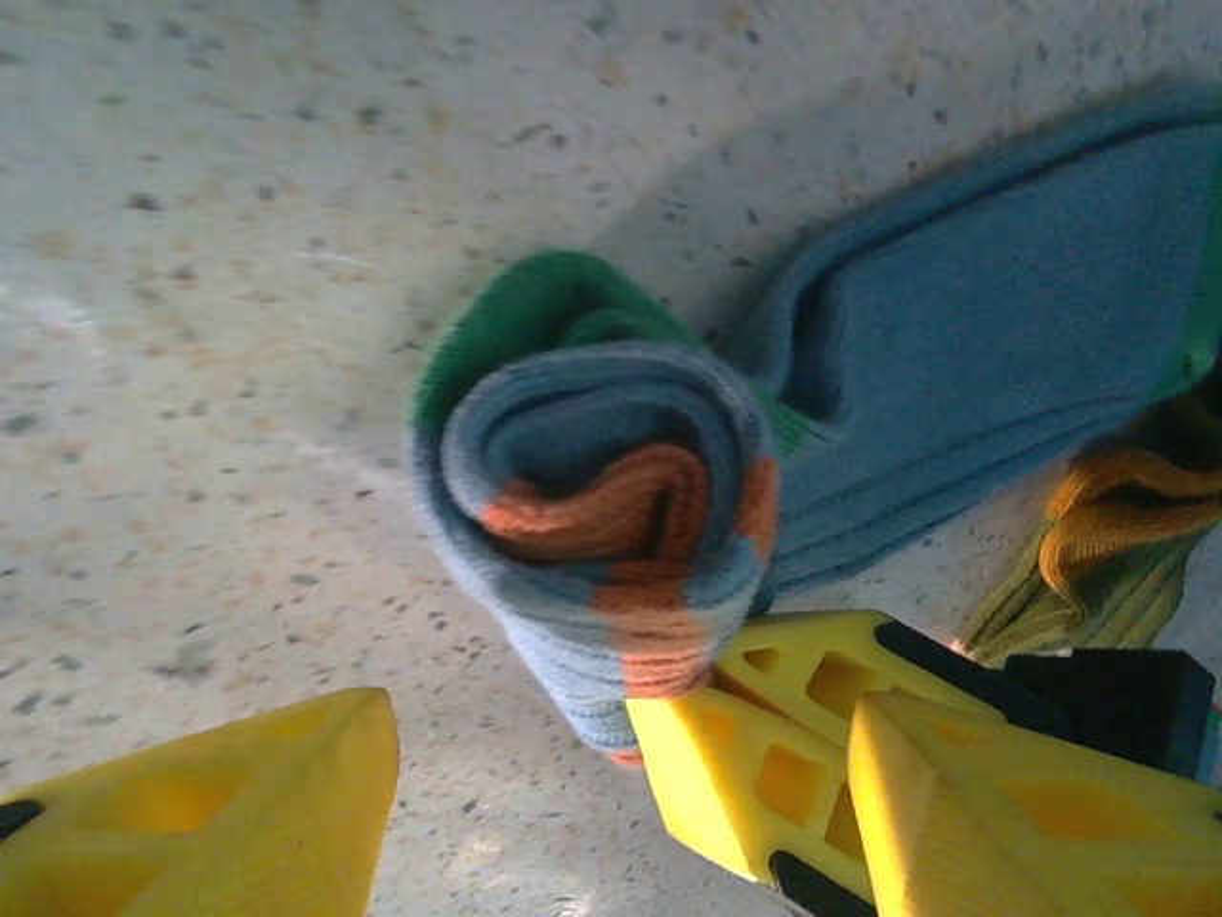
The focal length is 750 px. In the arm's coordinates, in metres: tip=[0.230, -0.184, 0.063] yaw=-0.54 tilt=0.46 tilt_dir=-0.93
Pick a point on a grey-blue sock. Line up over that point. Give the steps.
Grey-blue sock: at (592, 545)
Going straight down, the gripper lands at: (585, 660)
Error right in the picture ≈ 0.005 m
Error up in the picture ≈ 0.013 m
Picture right, in the arm's axes = (cos(yaw), sin(yaw)) = (cos(-0.54), sin(-0.54)) = (0.858, -0.514)
Picture up, in the arm's axes = (-sin(yaw), cos(yaw)) = (0.514, 0.858)
Move = error right * picture right + error up * picture up = 0.005 * (0.858, -0.514) + 0.013 * (0.514, 0.858) = (0.011, 0.009) m
New position = tip + move = (0.230, -0.184) + (0.011, 0.009) = (0.241, -0.175) m
Distance to move = sqrt(0.011^2 + 0.009^2) = 0.014 m
Lined up to begin with (within 0.02 m)? 0.014 < 0.02, so yes
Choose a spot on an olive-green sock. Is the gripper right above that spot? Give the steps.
Olive-green sock: at (1098, 554)
Going straight down, the gripper lands at: (585, 660)
Error right in the picture ≈ 0.165 m
Error up in the picture ≈ -0.067 m (measured parallel to the ground, though from here the point appears above the landing spot)
Picture right, in the arm's axes = (cos(yaw), sin(yaw)) = (cos(-0.54), sin(-0.54)) = (0.858, -0.514)
Picture up, in the arm's axes = (-sin(yaw), cos(yaw)) = (0.514, 0.858)
Move = error right * picture right + error up * picture up = 0.165 * (0.858, -0.514) + (-0.067) * (0.514, 0.858) = (0.107, -0.142) m
New position = tip + move = (0.230, -0.184) + (0.107, -0.142) = (0.337, -0.326) m
Distance to move = sqrt(0.107^2 + (-0.142)^2) = 0.178 m
Lined up (within 0.02 m)? 0.178 >= 0.02, so no
